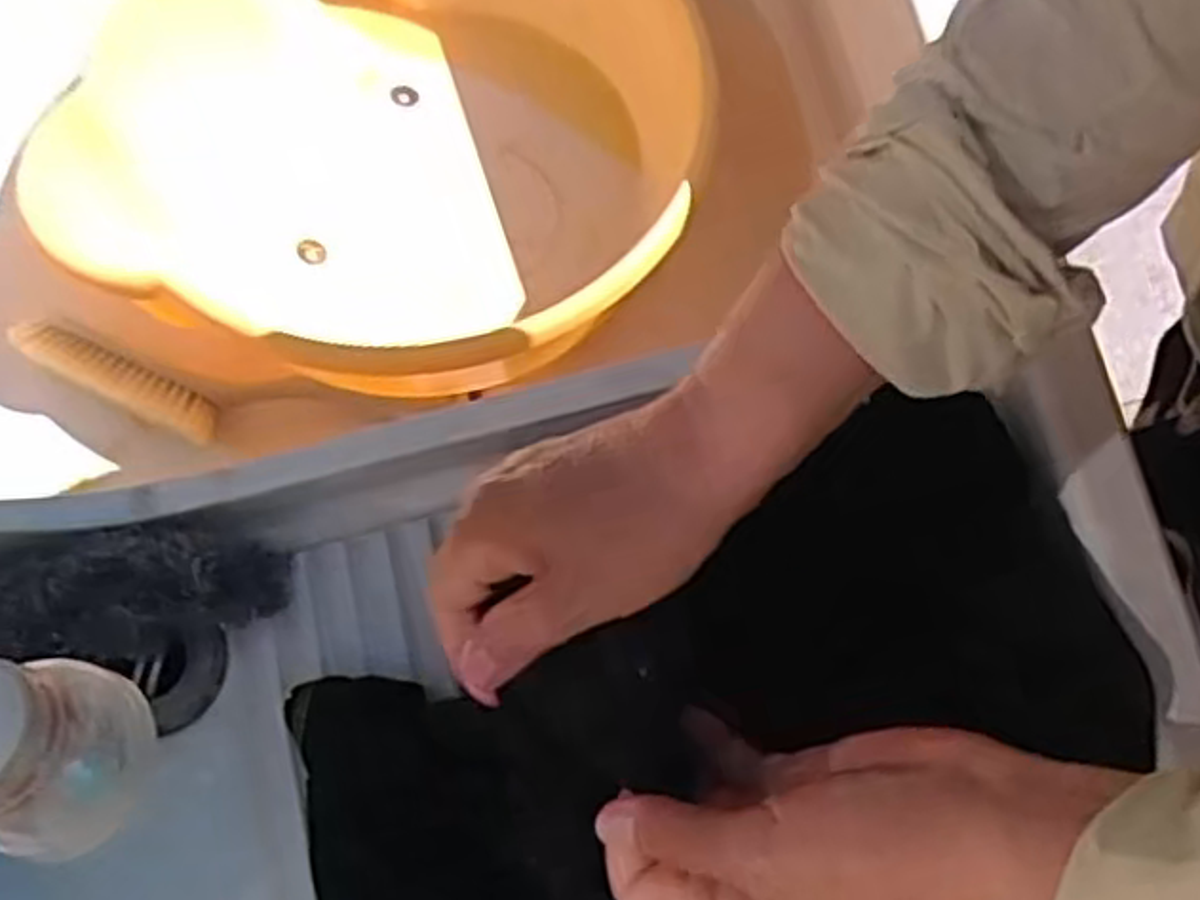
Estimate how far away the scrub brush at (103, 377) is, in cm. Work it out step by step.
Edge pixels: (15, 328), (217, 434)
True size parallel to the image plane ≈ 12.4 cm
Size in the image = √((217 − 15)² + (434 − 328)²) = 228 px
Focal length ≈ 1160 px
Distance = focal length × true size ÷ size in the image = 1160 × 12.4 ÷ 228 = 63.1 cm
